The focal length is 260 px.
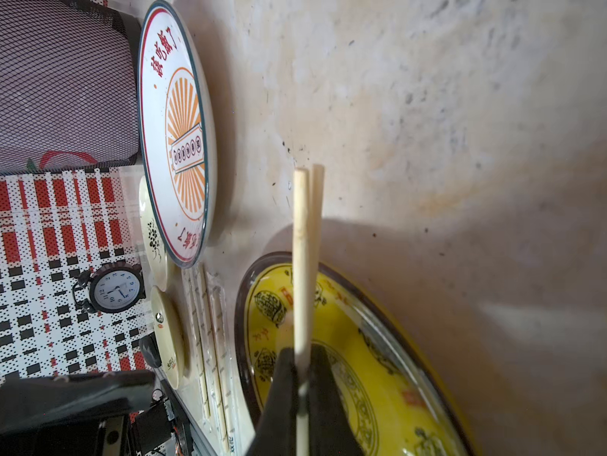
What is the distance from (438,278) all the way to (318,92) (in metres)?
0.09

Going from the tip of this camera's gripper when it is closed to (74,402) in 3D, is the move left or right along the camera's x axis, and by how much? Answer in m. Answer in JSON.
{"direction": "left", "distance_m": 0.124}

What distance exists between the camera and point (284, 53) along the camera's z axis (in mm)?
130

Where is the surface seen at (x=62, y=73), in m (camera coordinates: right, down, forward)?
(-0.259, -0.154, 0.267)

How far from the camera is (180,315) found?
0.37 meters

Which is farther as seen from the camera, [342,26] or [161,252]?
[161,252]

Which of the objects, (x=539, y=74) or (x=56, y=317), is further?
(x=56, y=317)

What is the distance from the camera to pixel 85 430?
15.1 centimetres

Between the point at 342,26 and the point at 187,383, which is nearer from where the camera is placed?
the point at 342,26

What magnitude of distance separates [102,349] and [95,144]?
62.2 cm

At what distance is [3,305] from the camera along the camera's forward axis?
1.937ft

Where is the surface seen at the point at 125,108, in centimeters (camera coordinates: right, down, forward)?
(-22.4, -13.9, 31.5)

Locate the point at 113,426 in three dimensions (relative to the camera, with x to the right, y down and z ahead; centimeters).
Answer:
(-12.2, 11.8, 16.3)

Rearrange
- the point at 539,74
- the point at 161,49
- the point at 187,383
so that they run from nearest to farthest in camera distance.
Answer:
the point at 539,74 → the point at 161,49 → the point at 187,383

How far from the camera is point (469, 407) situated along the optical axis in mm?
83

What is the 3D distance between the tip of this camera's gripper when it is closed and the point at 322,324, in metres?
0.03

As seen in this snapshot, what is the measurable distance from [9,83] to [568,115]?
1.345 ft

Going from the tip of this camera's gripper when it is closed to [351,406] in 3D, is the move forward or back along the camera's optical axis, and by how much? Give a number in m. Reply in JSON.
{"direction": "forward", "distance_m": 0.026}

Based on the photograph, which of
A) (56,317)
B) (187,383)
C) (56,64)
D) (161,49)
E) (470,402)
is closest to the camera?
(470,402)

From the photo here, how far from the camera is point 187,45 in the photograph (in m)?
0.15

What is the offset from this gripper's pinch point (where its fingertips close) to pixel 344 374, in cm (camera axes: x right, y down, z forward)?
(2.0, 1.5, 2.6)

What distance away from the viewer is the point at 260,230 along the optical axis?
17.1cm

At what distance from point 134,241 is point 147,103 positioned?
0.51 m

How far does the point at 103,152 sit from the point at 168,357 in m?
0.33

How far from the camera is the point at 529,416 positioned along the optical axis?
72 mm

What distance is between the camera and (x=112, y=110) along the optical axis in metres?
0.31

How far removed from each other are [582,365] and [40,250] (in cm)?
93.5
